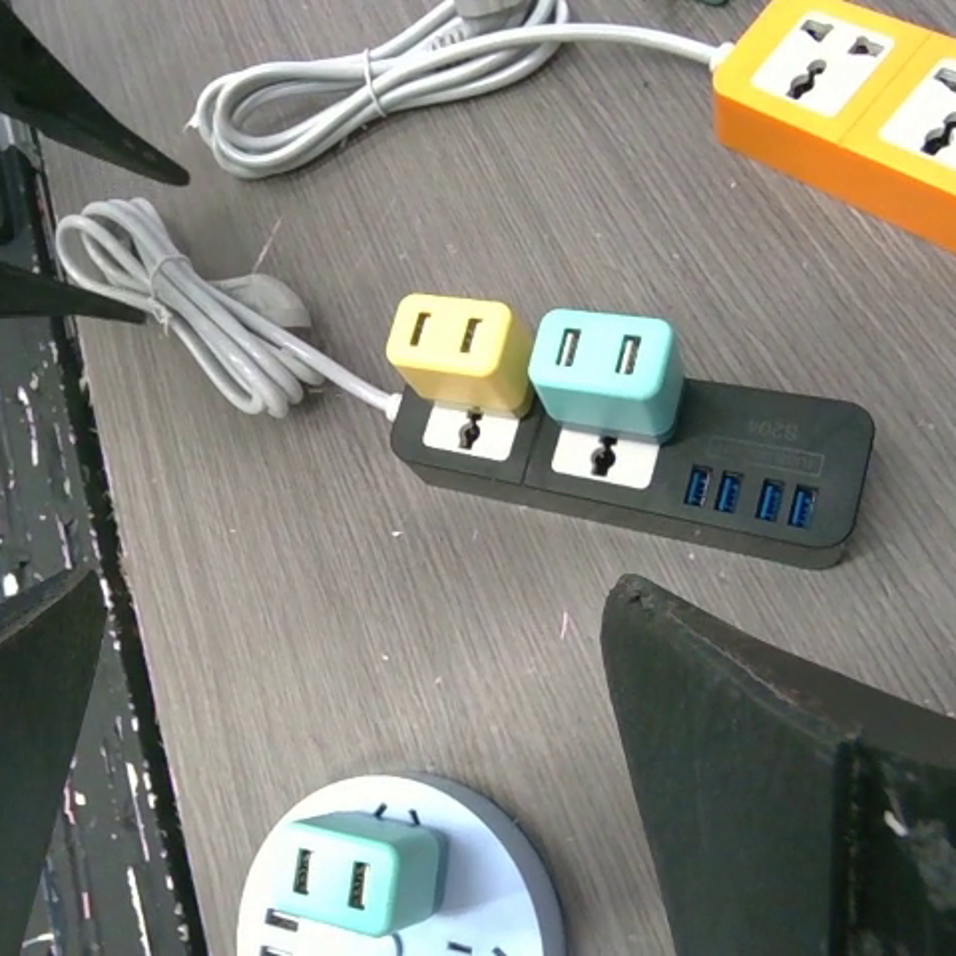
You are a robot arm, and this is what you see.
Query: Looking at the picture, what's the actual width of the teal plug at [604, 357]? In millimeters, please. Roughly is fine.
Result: 45
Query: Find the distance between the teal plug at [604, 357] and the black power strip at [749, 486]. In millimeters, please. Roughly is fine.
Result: 66
